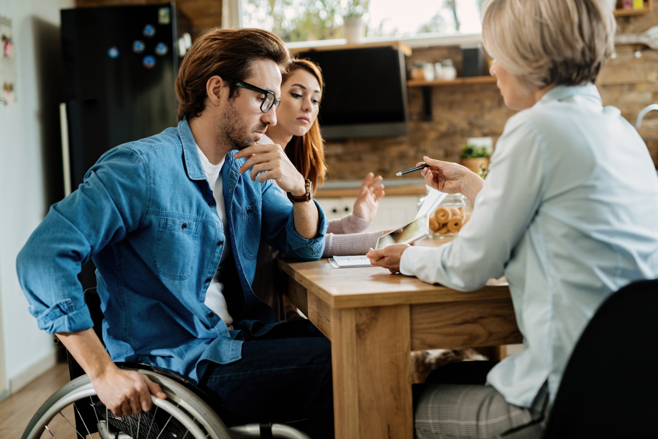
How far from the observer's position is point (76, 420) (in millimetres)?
1199

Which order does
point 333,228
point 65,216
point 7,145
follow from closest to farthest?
point 65,216 < point 333,228 < point 7,145

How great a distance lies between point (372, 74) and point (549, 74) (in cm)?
308

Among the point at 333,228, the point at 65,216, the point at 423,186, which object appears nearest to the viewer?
the point at 65,216

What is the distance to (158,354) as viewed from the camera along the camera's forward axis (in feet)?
3.95

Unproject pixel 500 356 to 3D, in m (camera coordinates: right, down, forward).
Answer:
(0.67, 0.54, 2.08)

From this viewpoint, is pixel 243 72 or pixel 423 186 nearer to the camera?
pixel 243 72

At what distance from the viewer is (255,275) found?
165 centimetres

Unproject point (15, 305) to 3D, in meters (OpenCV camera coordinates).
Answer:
(-1.61, 0.45, 2.72)

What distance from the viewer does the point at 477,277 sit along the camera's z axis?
3.17 ft

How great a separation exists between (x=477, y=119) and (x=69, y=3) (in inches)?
119

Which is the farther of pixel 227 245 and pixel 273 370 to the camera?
pixel 227 245

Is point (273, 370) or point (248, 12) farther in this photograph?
point (248, 12)

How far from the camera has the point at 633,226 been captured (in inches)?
35.1

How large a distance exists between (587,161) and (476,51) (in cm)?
330

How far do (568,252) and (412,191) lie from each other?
2.69 meters

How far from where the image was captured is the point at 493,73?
108 centimetres

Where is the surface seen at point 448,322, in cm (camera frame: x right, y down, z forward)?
(24, 21, 106)

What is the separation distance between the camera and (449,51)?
4066 mm

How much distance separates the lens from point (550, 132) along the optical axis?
87 cm

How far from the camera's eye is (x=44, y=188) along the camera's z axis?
3070 millimetres

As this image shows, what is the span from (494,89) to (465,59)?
35 cm

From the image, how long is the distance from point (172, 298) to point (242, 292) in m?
0.26
